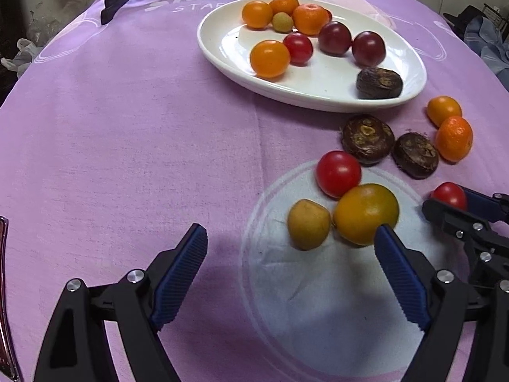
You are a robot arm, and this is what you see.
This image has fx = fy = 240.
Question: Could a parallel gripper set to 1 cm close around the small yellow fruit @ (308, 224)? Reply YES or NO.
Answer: NO

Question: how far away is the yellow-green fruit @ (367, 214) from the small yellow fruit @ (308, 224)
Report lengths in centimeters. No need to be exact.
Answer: 3 cm

